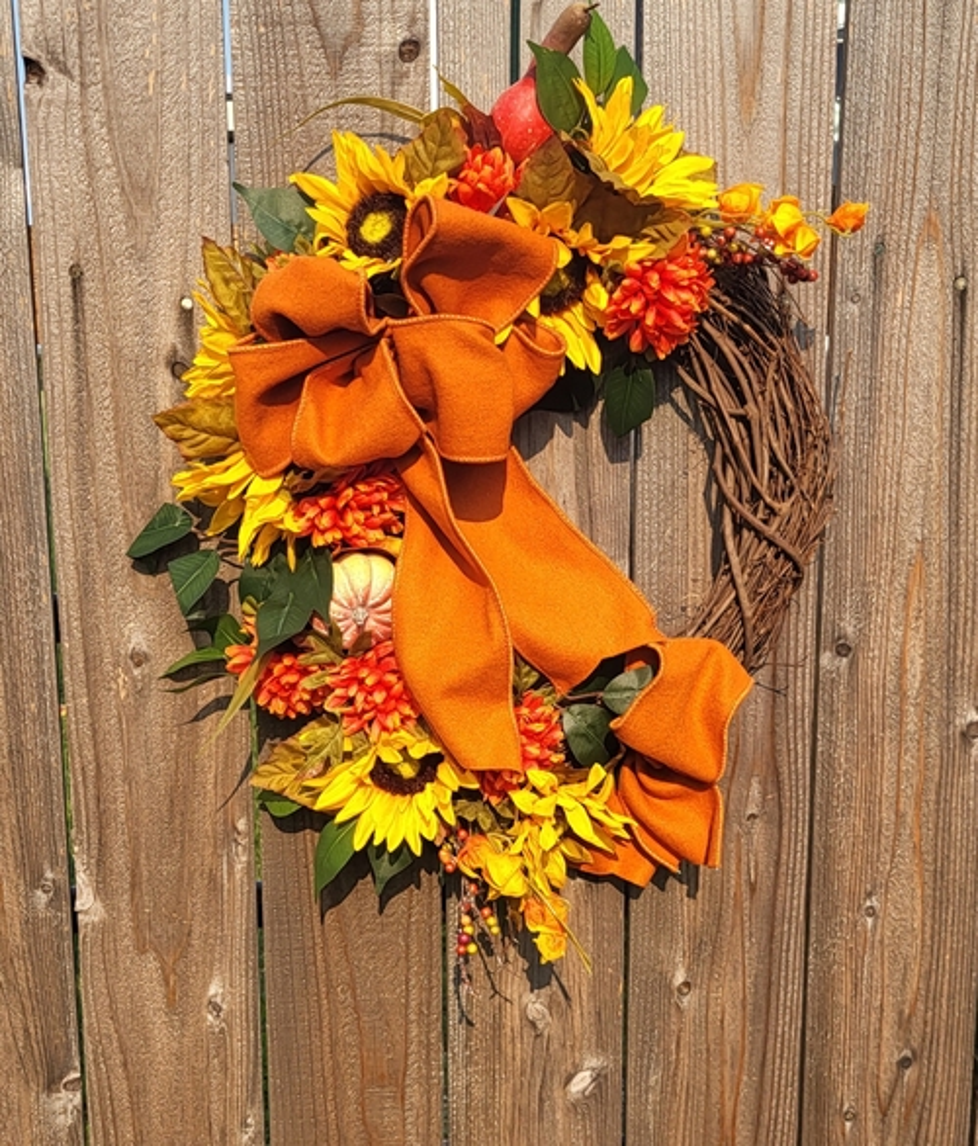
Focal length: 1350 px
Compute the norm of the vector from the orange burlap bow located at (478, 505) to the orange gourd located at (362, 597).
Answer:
0.113 m
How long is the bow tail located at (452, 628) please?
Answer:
0.241 m
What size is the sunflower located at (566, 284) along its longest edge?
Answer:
0.129 m
